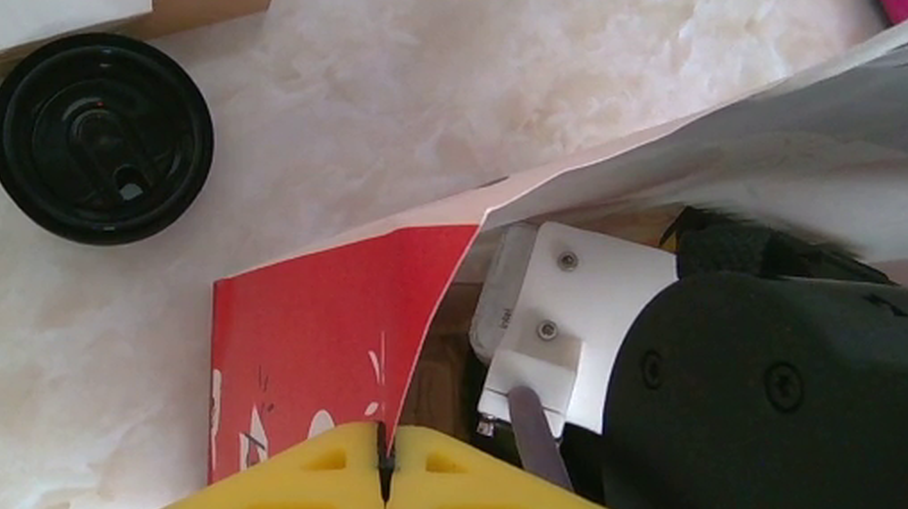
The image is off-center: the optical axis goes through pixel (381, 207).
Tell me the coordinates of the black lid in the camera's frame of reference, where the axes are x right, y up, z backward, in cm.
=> (-12.4, 3.4, -31.1)
